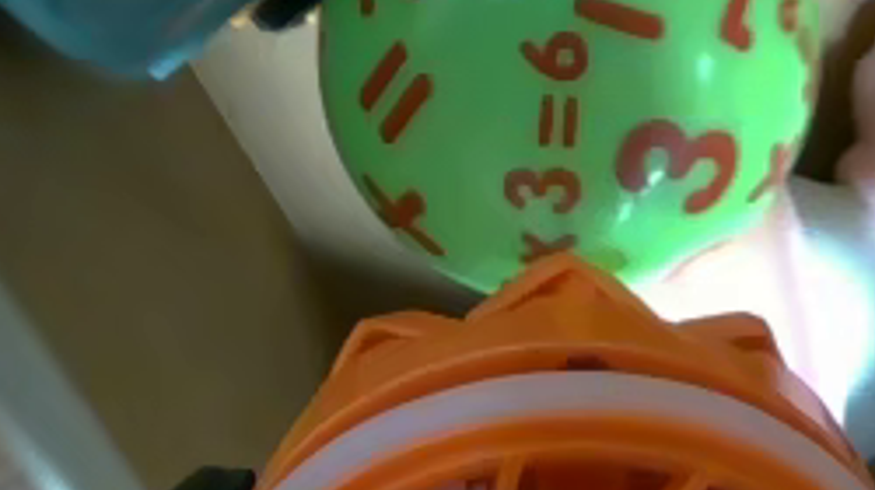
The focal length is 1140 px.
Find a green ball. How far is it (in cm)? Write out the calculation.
Location: (565, 8)
Edge pixels: (324, 61), (813, 27)
Size in pixels = √((813 − 324)² + (61 − 27)²) = 490 px
Physical size ≈ 5.8 cm
Depth = focal length × physical size ÷ size in pixels = 1140 × 5.8 ÷ 490 = 13.5 cm
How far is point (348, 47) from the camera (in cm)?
13.4
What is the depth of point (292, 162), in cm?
21.0
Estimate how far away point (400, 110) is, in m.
0.13
